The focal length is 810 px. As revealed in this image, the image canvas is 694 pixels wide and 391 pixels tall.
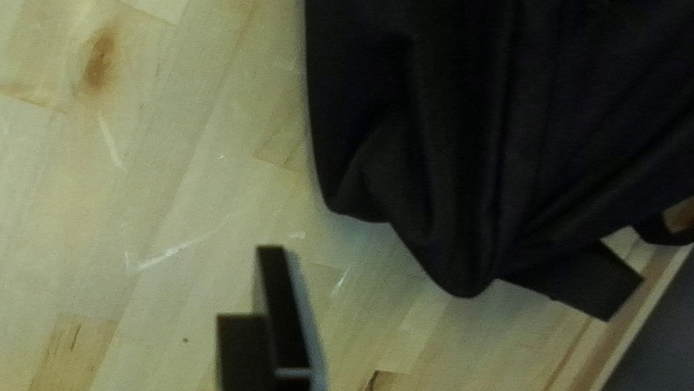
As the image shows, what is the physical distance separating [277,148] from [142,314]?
91mm

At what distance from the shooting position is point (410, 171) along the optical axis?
0.33 metres

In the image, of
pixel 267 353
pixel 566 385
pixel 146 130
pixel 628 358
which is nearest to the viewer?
pixel 267 353

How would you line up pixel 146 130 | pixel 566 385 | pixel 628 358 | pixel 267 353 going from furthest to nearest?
pixel 628 358 > pixel 566 385 > pixel 146 130 > pixel 267 353

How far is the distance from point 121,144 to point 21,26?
58 mm

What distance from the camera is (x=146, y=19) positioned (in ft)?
0.93

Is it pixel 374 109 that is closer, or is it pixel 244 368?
pixel 244 368

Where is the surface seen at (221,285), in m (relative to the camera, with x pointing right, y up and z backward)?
(-0.056, -0.039, -0.355)

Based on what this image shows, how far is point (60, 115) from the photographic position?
277 millimetres

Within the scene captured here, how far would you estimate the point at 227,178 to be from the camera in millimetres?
334

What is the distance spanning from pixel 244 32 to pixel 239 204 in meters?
0.07

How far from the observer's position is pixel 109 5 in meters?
0.28

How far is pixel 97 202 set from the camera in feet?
0.98

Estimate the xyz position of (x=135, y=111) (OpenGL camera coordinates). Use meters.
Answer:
(-0.078, 0.031, -0.295)

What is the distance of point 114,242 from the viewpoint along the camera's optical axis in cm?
31.1

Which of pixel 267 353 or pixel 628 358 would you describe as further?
pixel 628 358

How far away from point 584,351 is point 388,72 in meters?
0.34

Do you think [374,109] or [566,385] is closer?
[374,109]

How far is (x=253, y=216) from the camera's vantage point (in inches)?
13.85

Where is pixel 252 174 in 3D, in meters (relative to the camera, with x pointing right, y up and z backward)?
(-0.040, 0.009, -0.341)

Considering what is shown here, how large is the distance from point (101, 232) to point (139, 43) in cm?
7.4

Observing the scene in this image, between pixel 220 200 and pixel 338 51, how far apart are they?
0.08 metres

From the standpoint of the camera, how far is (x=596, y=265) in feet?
1.52
